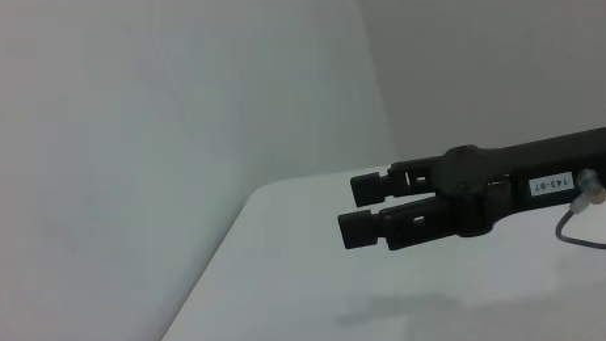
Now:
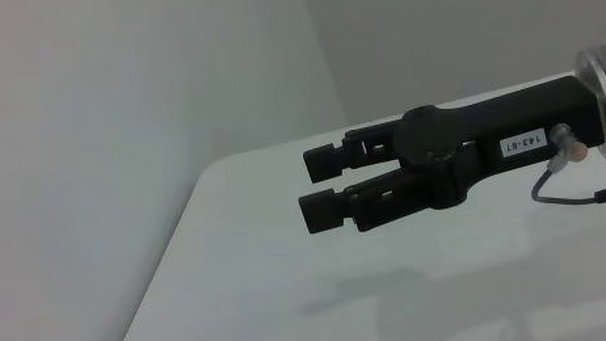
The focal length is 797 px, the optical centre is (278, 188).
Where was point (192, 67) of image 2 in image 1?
[252, 88]
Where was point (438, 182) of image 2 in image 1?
[466, 212]
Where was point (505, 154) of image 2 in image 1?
[533, 193]
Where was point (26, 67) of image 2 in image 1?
[103, 75]
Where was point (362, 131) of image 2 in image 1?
[407, 164]
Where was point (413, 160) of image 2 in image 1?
[446, 190]
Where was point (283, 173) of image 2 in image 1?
[328, 196]
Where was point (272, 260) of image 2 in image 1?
[309, 275]
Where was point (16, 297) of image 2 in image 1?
[72, 282]
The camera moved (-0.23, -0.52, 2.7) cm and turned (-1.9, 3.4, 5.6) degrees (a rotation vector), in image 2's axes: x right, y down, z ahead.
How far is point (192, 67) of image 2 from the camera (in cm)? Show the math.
In image 1: (252, 88)
Lens distortion: small
Corrected for the turn = (252, 88) rotated by (1.9, -3.4, -5.6) degrees = (193, 66)
Disparity in x = 193 - 192 = 1 px, too small to triangulate
Depth ≈ 55.7 cm
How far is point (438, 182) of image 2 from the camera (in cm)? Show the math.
In image 1: (466, 212)
Lens distortion: small
Corrected for the turn = (466, 212) rotated by (1.9, -3.4, -5.6) degrees = (417, 170)
Disparity in x = 417 - 438 = -21 px
Pixels from centre = 417 - 278 = 139 px
Depth = (focal length · move right - pixels from centre · move ahead) / disparity = (797 · (-0.23) - 139 · 2.7) / (-21) = (-183.31 - 375.3) / (-21) = -558.61 / (-21) = 26.6 cm
